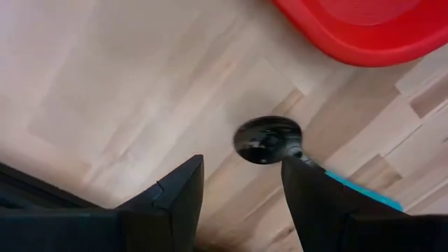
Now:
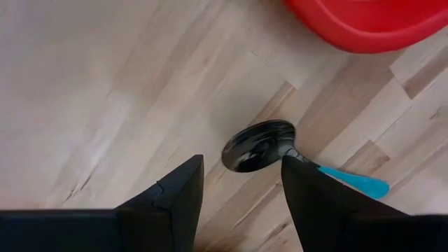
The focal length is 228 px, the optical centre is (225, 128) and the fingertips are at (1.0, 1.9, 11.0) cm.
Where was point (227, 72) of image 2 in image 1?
[244, 75]
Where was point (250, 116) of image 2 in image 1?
[262, 114]
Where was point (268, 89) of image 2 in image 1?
[279, 92]
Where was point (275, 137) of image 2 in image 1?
[282, 134]
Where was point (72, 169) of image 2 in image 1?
[115, 142]
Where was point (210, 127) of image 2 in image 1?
[227, 118]
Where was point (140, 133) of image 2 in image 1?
[171, 118]
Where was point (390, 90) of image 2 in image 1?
[398, 107]
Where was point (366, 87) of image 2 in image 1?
[372, 101]
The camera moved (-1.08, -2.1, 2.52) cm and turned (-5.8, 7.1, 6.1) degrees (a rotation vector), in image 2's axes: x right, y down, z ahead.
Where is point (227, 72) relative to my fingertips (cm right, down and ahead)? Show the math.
Match in image 1: (244, 75)
Lens distortion: small
With the camera's turn undone = (244, 75) rotated by (5.8, -7.1, -6.1) degrees = (209, 50)
Parallax in y = 50 − 72 = -22 px
Pixels from centre = 50 − 128 = -78 px
Depth = (focal length × move down − pixels from centre × move ahead) / parallax = (228 × (-2.1) − (-78) × 2.52) / (-22) = (-478.8 − (-196.56)) / (-22) = -282.24 / (-22) = 12.8 cm
Right of the camera = (x − centre x) × depth / focal length = (227 − 225) × 12.8 / 228 = 0.1 cm
Down from the camera = (y − centre y) × depth / focal length = (72 − 128) × 12.8 / 228 = -3.1 cm
From the fingertips = (right, down, depth) − fingertips = (0.1, -3.1, 12.8) − (1.0, 1.9, 11.0) = (-0.9, -5.0, 1.8) cm
Between the fingers? no
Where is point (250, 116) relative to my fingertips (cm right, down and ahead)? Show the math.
Match in image 1: (262, 114)
Lens distortion: small
With the camera's turn undone = (262, 114) rotated by (5.8, -7.1, -6.1) degrees = (231, 89)
Parallax in y = 89 − 116 = -27 px
Pixels from centre = 89 − 128 = -39 px
Depth = (focal length × move down − pixels from centre × move ahead) / parallax = (228 × (-2.1) − (-39) × 2.52) / (-27) = (-478.8 − (-98.28)) / (-27) = -380.52 / (-27) = 14.1 cm
Right of the camera = (x − centre x) × depth / focal length = (250 − 225) × 14.1 / 228 = 1.5 cm
Down from the camera = (y − centre y) × depth / focal length = (116 − 128) × 14.1 / 228 = -0.7 cm
From the fingertips = (right, down, depth) − fingertips = (1.5, -0.7, 14.1) − (1.0, 1.9, 11.0) = (0.5, -2.6, 3.1) cm
Between the fingers? no
